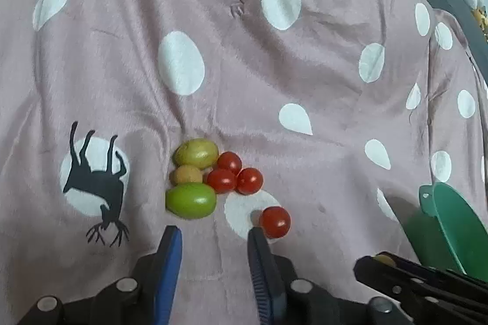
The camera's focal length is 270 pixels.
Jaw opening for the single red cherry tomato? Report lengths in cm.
about 3.1 cm

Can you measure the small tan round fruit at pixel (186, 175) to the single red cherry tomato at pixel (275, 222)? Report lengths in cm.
about 9.4 cm

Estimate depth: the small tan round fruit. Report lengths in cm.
about 25.3 cm

